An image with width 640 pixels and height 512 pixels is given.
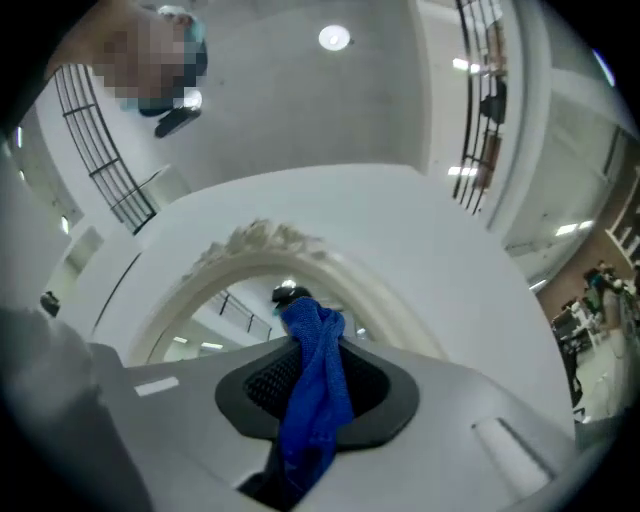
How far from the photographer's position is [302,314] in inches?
4.14

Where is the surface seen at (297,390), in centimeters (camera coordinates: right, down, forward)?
(-1.3, 8.1, 7.5)

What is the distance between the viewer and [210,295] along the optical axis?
28.8 centimetres

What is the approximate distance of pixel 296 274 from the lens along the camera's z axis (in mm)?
256

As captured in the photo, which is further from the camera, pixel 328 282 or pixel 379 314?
pixel 328 282

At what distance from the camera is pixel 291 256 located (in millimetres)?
234

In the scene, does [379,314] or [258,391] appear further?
[379,314]

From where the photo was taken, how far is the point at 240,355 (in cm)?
6.7

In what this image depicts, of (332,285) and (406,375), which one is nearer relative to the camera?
(406,375)

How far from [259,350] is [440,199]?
1.700 feet

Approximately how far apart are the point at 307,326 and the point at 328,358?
26 mm

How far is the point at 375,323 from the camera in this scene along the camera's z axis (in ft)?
0.46

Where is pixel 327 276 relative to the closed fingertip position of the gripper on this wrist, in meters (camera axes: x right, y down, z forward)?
(0.017, -0.029, 0.092)

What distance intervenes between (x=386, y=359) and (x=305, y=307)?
6.3cm

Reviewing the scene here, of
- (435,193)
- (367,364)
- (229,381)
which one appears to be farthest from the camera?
(435,193)

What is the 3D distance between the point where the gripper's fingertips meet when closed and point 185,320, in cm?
34.3

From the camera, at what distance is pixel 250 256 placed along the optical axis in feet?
0.88

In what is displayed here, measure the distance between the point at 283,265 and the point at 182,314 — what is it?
257 millimetres

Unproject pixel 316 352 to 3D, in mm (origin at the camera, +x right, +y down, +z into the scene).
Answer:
(-2, 60, 88)

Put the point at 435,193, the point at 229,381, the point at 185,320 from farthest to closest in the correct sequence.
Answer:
the point at 435,193 → the point at 185,320 → the point at 229,381

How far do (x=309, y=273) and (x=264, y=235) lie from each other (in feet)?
0.36

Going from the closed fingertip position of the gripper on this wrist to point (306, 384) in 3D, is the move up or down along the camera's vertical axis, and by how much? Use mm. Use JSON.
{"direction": "down", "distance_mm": 23}

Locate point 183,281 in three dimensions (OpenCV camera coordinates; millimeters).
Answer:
(-285, 49, 253)

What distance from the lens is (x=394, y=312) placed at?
139mm

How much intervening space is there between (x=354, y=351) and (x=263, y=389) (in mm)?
53

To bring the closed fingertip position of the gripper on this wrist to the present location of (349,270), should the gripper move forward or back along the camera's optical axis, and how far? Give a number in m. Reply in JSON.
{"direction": "forward", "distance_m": 0.080}

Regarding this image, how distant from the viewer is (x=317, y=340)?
0.09 m
